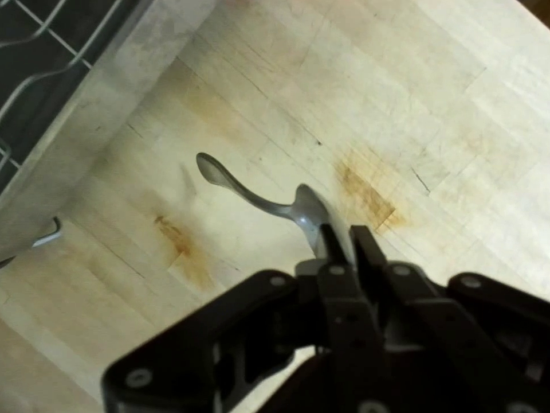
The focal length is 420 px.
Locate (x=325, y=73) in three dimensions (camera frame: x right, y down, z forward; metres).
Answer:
(0.038, -0.100, 0.315)

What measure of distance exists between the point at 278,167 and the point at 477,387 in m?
0.27

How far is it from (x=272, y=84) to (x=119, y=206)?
161 millimetres

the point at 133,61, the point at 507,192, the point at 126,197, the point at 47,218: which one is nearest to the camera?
the point at 133,61

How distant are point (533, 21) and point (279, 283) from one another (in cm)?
29.3

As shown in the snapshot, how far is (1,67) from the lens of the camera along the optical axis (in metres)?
0.26

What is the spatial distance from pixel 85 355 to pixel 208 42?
290 millimetres

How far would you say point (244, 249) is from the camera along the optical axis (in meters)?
0.34

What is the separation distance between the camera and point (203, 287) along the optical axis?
35.4 centimetres

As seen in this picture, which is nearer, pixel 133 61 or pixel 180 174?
pixel 133 61

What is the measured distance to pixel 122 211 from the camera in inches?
13.75

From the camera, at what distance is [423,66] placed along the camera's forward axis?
30.8 centimetres

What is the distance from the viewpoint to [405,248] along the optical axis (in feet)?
1.09

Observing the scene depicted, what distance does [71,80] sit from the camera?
0.28 meters

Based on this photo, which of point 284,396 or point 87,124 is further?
point 87,124

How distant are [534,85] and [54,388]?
0.47 metres

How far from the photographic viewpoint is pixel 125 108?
0.855 ft

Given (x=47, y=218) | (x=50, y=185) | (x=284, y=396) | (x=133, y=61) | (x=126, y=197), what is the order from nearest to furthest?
(x=284, y=396)
(x=133, y=61)
(x=50, y=185)
(x=47, y=218)
(x=126, y=197)

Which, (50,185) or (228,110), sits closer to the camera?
(50,185)

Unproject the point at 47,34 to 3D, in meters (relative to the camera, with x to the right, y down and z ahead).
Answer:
(-0.153, -0.116, 0.281)

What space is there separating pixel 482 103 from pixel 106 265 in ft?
1.06

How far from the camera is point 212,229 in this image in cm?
34.5

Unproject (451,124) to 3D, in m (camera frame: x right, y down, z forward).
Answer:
(0.130, -0.061, 0.313)
